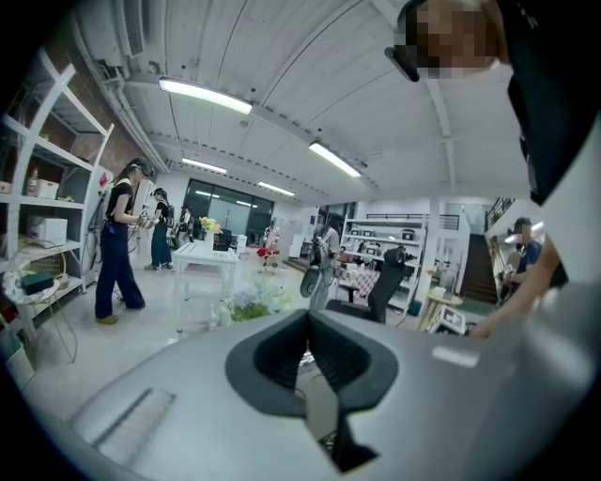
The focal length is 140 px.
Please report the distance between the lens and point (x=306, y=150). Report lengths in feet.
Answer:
8.6
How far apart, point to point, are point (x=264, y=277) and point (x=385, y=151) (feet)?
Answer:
12.2
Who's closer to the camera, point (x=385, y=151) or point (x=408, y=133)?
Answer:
point (x=408, y=133)
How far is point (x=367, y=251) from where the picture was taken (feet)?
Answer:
10.5
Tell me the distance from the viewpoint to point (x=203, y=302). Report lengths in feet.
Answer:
5.2
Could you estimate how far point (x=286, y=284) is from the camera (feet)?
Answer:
10.5
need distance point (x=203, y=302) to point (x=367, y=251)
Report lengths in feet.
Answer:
11.0
